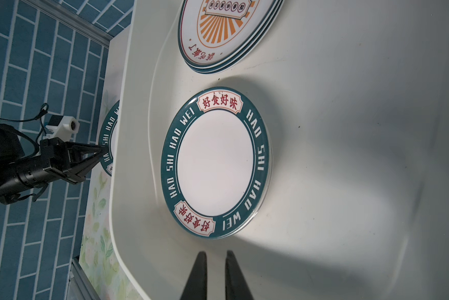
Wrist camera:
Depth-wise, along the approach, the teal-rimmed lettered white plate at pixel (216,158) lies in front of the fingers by 0.146m.
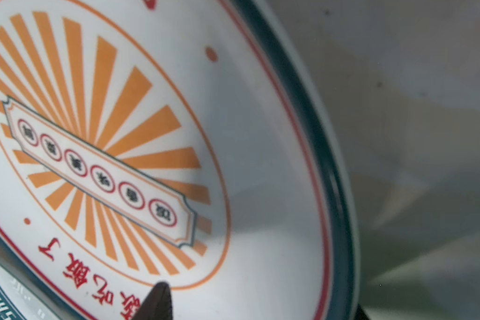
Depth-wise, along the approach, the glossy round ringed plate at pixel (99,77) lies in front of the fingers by 0.023m.
